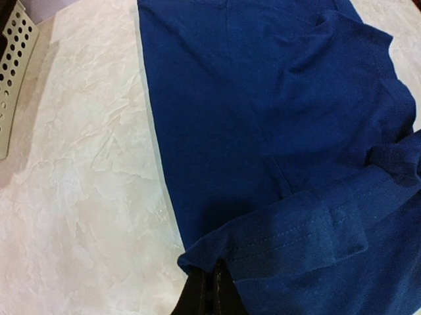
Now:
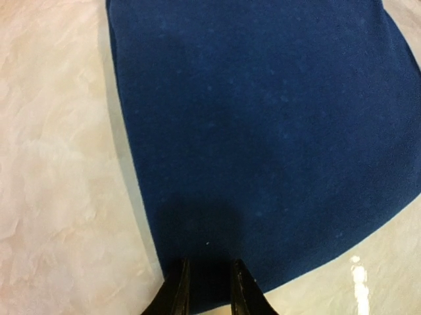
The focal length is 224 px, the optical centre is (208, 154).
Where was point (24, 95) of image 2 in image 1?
[112, 274]
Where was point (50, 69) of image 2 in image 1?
[132, 259]
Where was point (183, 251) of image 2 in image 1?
moved
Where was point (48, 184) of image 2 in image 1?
out of view
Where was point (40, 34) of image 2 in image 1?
[107, 210]
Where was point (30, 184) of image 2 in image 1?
out of view
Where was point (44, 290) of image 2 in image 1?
out of view
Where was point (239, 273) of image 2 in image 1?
on the gripper
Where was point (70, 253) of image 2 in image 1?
out of view
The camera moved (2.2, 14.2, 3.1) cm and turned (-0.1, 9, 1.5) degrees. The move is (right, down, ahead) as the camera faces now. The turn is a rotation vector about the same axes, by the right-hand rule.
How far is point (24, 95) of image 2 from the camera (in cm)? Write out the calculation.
In image 1: (112, 274)
Lens distortion: too large to triangulate
Estimated depth ≈ 11.1 cm
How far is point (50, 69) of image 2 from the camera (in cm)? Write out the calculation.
In image 1: (132, 259)
Lens distortion: too large to triangulate
Estimated depth ≈ 11.6 cm
